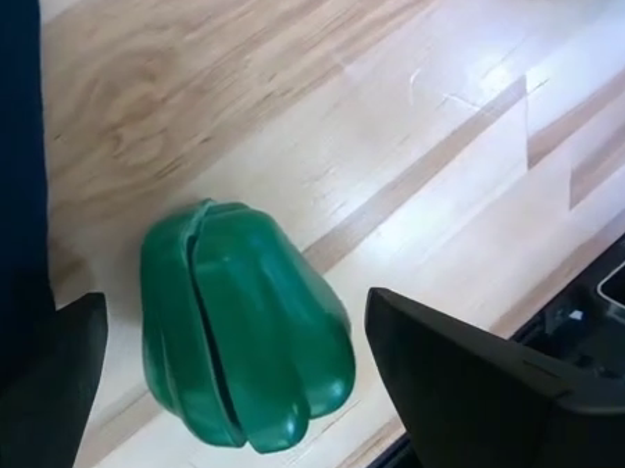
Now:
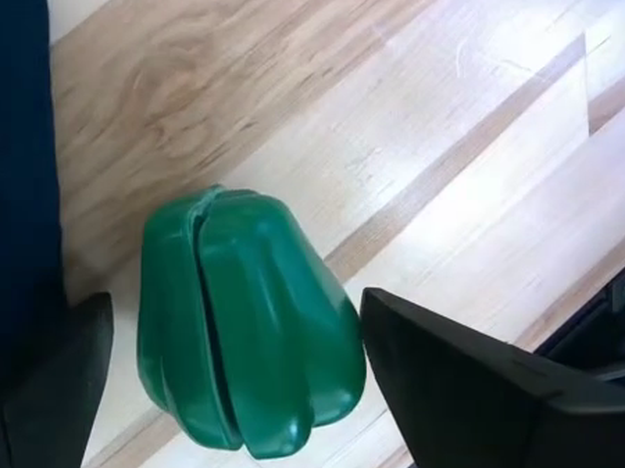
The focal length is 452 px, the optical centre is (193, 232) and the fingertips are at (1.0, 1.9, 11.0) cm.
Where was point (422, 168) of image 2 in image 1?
[376, 190]
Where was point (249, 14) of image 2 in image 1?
[211, 31]
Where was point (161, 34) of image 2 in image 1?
[123, 43]
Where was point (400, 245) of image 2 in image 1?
[351, 263]
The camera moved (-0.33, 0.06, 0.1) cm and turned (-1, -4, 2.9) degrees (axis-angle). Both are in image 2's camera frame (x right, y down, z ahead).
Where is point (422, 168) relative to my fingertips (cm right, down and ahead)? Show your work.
In image 1: (376, 190)
Lens distortion: small, but the parallax is too slight for a reliable depth
Depth by eye: about 13.7 cm
Right of the camera = (x - centre x) * depth / focal length = (422 - 193) * 13.7 / 452 = 6.9 cm
Down from the camera = (y - centre y) * depth / focal length = (168 - 232) * 13.7 / 452 = -1.9 cm
From the fingertips = (right, down, depth) - fingertips = (6.9, -1.9, 13.7) - (1.0, 1.9, 11.0) = (5.9, -3.8, 2.7) cm
Between the fingers? no
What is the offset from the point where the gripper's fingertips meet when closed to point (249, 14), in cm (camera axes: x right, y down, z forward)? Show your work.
In image 1: (211, 31)
Lens distortion: small
Without the rotation = (211, 31) rotated by (1, 4, -2.9) degrees = (232, 19)
Parallax in x = 232 - 249 = -17 px
Pixels from centre = 232 - 193 = 39 px
Depth = (focal length * move right - pixels from centre * move ahead) / parallax = (452 * (-0.33) - 39 * 0.1) / (-17) = (-149.16 - 3.9) / (-17) = -153.06 / (-17) = 9.0 cm
Right of the camera = (x - centre x) * depth / focal length = (249 - 193) * 9.0 / 452 = 1.1 cm
Down from the camera = (y - centre y) * depth / focal length = (14 - 232) * 9.0 / 452 = -4.3 cm
From the fingertips = (right, down, depth) - fingertips = (1.1, -4.3, 9.0) - (1.0, 1.9, 11.0) = (0.1, -6.2, -2.0) cm
Between the fingers? no
